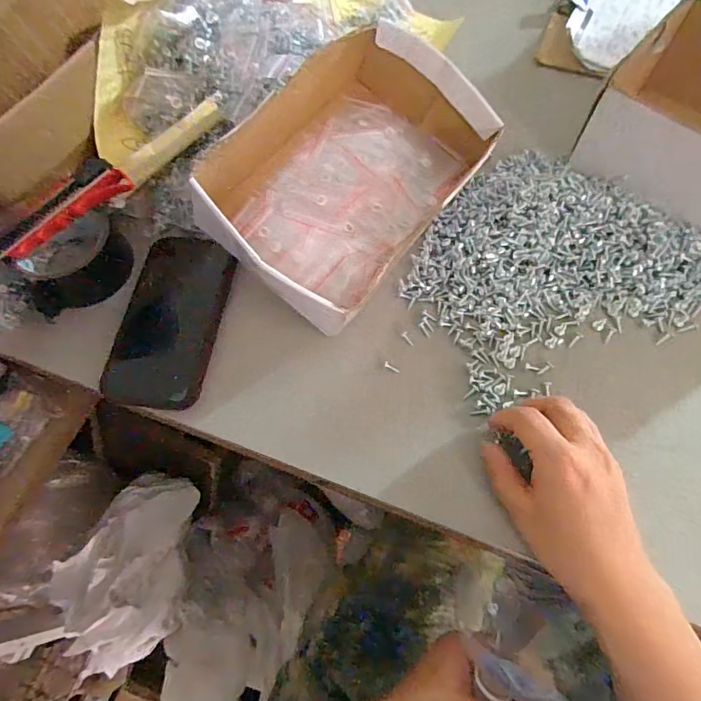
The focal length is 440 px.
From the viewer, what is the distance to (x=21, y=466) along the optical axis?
425 millimetres

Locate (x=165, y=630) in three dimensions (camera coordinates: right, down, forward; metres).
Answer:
(-0.254, 0.385, 0.612)

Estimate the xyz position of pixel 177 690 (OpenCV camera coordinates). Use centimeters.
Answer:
(-22.7, 44.6, 58.3)

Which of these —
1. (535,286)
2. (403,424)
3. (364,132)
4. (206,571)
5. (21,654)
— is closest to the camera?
(403,424)

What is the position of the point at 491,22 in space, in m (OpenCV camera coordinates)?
(0.177, -0.413, 0.559)

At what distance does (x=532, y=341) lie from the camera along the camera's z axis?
37.2 cm

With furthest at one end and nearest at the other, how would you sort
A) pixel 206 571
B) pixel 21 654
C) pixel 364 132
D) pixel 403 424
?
pixel 206 571 → pixel 21 654 → pixel 364 132 → pixel 403 424

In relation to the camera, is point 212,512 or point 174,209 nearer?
point 174,209

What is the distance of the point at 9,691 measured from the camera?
0.75 metres

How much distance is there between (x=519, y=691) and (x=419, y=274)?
0.33 m

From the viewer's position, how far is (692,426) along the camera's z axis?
0.34 meters

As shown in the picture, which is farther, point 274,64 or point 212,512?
point 212,512

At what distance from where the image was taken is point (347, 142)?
0.43 metres

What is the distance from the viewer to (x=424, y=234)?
0.42 meters

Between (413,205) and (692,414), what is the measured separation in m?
0.29

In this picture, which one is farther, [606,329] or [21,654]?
[21,654]

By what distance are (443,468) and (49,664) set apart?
0.81m

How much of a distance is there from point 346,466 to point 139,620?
1.488 feet

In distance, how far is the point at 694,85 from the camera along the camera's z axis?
45.9cm

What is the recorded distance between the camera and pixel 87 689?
2.337 feet

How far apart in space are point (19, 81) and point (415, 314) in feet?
1.20

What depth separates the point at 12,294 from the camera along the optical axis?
40.9 centimetres

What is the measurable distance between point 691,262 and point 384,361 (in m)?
0.28
